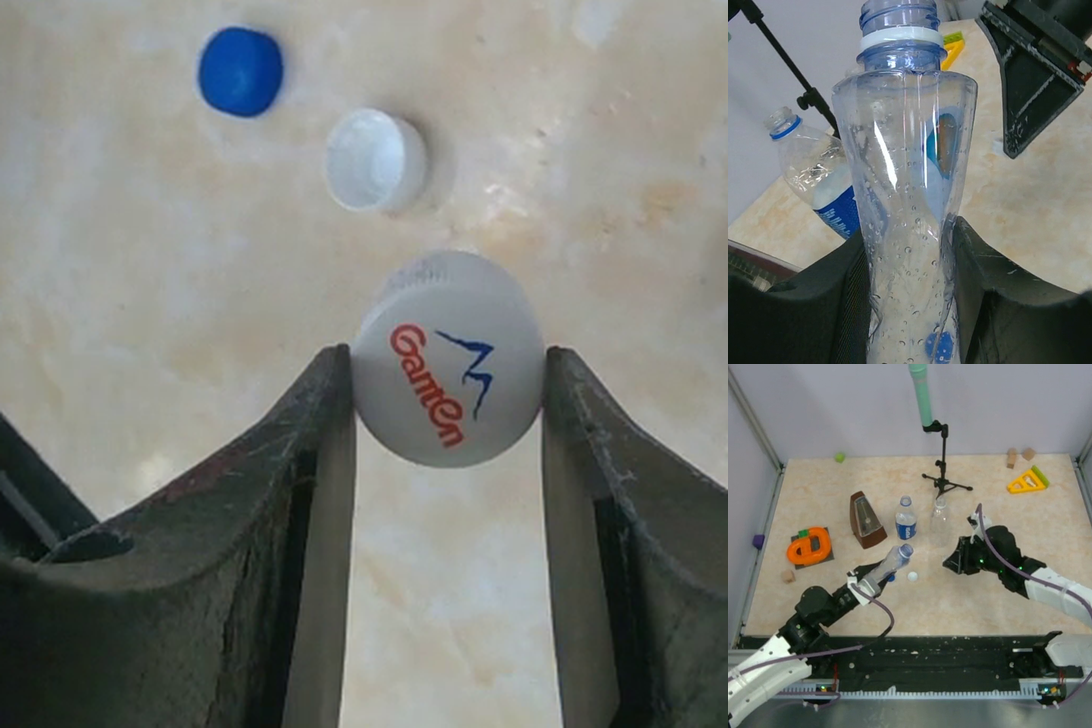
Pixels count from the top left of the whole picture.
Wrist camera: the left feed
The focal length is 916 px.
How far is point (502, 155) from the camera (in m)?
0.267
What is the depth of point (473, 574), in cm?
6.5
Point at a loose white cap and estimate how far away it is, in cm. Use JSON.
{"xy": [378, 159], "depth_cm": 28.2}
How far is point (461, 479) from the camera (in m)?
0.115
